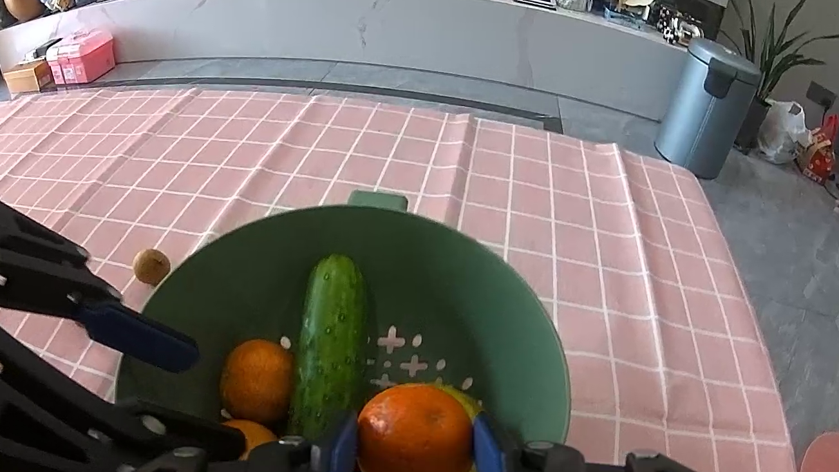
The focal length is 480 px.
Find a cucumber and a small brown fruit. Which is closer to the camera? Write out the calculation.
Cucumber: pixel (332, 342), depth ~ 22.1 cm
Small brown fruit: pixel (150, 266), depth ~ 29.3 cm
Depths: 22.1 < 29.3
Closer to the camera: cucumber
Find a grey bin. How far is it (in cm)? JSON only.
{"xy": [709, 105], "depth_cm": 108.3}
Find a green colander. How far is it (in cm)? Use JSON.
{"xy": [489, 285], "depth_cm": 23.6}
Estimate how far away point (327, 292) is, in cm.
23.2
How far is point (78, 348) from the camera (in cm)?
26.4
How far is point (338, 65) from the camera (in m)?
1.520
